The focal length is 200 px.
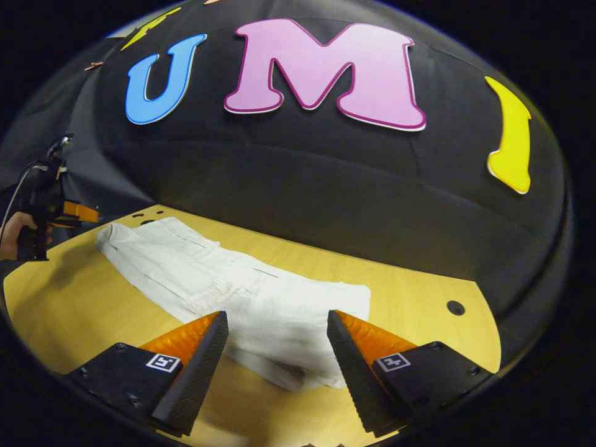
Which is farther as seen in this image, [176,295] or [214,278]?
[214,278]

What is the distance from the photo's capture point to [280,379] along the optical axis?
0.16 meters

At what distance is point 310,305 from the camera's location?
0.28 metres

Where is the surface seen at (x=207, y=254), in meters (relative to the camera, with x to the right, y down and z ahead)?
(-0.188, 0.075, 0.380)

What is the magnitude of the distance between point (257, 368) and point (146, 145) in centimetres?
63.9

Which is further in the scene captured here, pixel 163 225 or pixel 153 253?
pixel 163 225

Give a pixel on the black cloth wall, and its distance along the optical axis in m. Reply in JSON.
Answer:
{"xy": [310, 186], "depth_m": 0.369}

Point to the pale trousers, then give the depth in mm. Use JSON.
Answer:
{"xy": [222, 285], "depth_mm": 295}

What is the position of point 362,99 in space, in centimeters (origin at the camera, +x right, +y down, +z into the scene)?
(11.0, -22.2, 24.7)

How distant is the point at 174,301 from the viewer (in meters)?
0.24

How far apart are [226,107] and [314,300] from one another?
414 mm

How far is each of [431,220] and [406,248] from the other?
0.300ft

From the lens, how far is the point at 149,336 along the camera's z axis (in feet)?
0.55

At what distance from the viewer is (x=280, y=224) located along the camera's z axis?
45.5cm

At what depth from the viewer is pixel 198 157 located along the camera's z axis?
39.6cm

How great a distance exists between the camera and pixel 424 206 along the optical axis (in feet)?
1.03

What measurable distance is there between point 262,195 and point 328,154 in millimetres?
174

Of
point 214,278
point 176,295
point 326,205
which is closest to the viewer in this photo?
point 176,295

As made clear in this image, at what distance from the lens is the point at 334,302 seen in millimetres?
292
